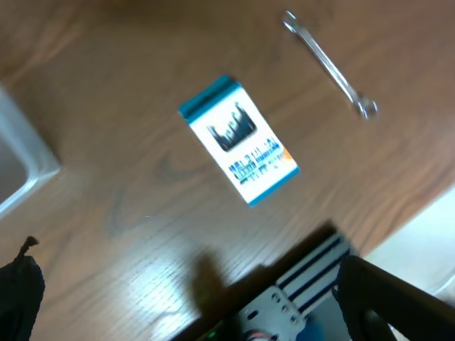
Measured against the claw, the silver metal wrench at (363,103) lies right.
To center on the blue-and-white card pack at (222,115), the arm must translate right.
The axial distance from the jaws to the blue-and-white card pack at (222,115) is 28.4 centimetres.
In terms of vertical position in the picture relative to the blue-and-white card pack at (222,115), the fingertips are further down.
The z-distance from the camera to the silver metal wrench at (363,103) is 38.3 centimetres.
